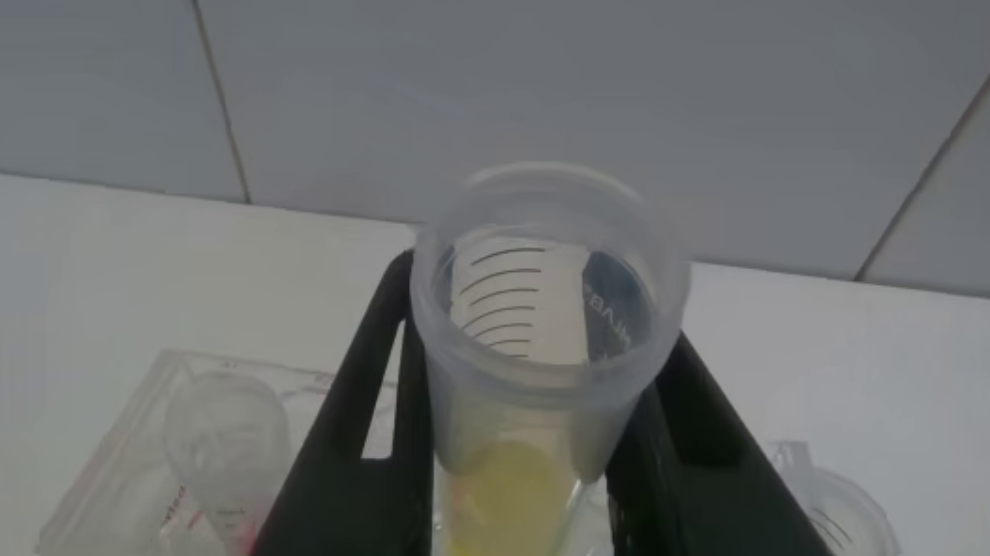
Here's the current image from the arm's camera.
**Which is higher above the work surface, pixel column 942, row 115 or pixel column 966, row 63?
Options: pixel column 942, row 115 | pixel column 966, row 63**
pixel column 966, row 63

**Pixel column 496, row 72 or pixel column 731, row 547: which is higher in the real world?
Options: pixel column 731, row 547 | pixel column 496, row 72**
pixel column 731, row 547

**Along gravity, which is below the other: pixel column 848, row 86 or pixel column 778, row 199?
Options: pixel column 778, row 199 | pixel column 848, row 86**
pixel column 778, row 199

